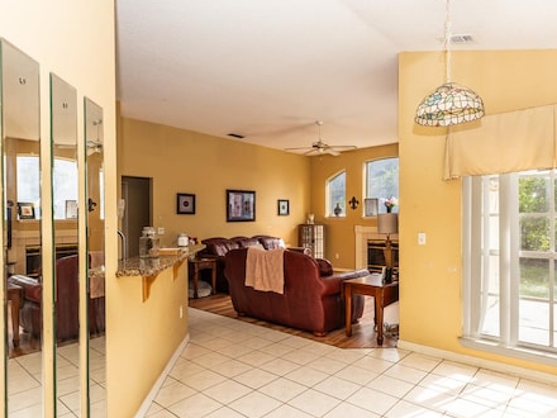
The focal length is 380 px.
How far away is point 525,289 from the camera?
127 inches

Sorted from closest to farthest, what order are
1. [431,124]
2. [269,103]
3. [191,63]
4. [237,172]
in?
1. [431,124]
2. [191,63]
3. [269,103]
4. [237,172]

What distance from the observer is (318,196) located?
31.9ft

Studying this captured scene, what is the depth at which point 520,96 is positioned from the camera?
3.19 meters

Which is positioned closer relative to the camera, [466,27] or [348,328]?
[466,27]

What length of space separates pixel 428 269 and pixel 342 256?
217 inches

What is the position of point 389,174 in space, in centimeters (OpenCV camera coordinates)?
(249, -77, 862)

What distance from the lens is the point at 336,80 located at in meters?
4.52

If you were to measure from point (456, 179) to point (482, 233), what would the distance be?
540 mm

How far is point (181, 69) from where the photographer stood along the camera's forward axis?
414 cm

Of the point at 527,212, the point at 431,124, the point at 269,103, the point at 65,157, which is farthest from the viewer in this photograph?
the point at 269,103

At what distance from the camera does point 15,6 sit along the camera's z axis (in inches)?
50.4

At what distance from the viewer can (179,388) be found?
2957 mm

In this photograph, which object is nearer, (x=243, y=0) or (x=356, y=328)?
(x=243, y=0)

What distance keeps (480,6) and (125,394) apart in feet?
11.1

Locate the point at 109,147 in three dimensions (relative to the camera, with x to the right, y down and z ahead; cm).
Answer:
(-94, -34, 217)

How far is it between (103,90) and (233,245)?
532 cm

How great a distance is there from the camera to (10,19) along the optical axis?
1.25 metres

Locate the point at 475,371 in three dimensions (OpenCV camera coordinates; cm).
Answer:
(170, 141, 325)

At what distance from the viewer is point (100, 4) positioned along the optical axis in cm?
203

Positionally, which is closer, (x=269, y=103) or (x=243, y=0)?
(x=243, y=0)

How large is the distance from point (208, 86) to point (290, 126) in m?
2.36

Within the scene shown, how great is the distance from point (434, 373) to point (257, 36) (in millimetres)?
3262
